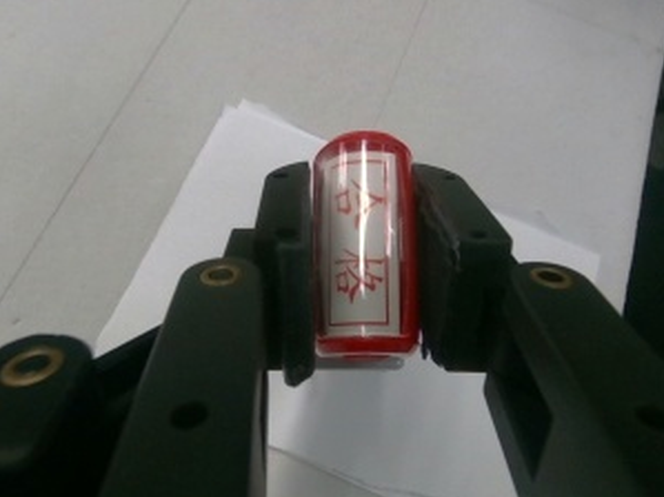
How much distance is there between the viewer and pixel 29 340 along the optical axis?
0.214 feet

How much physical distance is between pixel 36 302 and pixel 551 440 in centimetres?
15.6

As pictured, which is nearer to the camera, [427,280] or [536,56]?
[427,280]

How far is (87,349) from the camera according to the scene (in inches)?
2.53

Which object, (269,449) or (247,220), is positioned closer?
(269,449)

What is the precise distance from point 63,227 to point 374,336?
125mm

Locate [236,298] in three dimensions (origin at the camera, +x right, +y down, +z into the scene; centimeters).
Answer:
(-1.5, 0.8, 7.4)

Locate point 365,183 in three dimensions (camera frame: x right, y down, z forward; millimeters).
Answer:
(7, -14, 101)

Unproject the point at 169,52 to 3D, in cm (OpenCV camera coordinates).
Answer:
(-6.5, -7.8, 19.1)

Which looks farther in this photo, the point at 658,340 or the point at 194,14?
the point at 658,340

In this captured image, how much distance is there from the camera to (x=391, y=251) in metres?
0.099

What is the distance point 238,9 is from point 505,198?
134 millimetres

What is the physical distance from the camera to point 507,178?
18.9cm

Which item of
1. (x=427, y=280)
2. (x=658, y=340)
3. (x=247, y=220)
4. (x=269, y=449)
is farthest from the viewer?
(x=658, y=340)

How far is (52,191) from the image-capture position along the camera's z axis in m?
0.168

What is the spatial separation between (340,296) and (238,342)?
0.036 metres

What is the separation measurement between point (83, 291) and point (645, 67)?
0.815 feet

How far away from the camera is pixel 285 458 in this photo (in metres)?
0.148

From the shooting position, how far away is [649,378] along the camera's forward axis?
5.9 cm

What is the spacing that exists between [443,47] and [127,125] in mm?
133

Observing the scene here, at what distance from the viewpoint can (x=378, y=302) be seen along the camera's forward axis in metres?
0.096

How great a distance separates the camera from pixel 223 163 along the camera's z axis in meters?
0.177

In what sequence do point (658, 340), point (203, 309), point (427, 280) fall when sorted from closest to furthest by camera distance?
point (203, 309) < point (427, 280) < point (658, 340)
